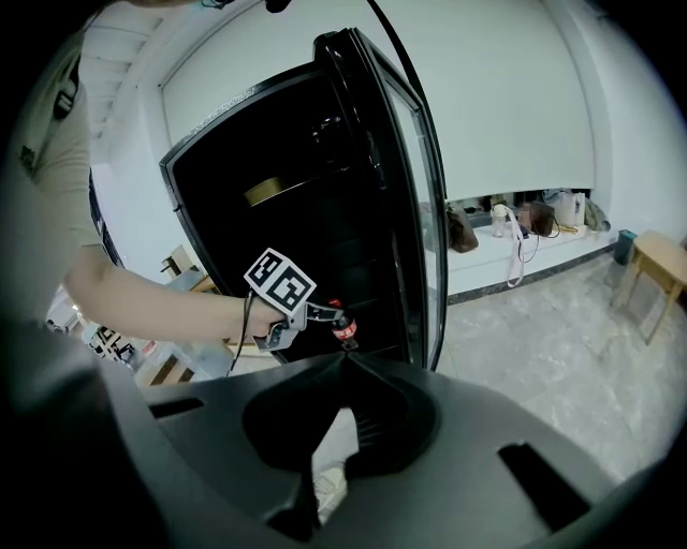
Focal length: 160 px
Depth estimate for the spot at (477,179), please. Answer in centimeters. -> 73.6 centimeters
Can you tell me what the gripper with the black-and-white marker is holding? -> a small dark bottle with a red label
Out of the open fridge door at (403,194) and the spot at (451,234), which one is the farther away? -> the spot at (451,234)
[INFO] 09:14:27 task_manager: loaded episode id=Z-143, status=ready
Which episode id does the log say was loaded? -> Z-143
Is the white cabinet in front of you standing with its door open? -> The door is open, but the cabinet is black.
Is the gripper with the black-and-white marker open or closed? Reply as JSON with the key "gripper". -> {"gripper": "closed"}
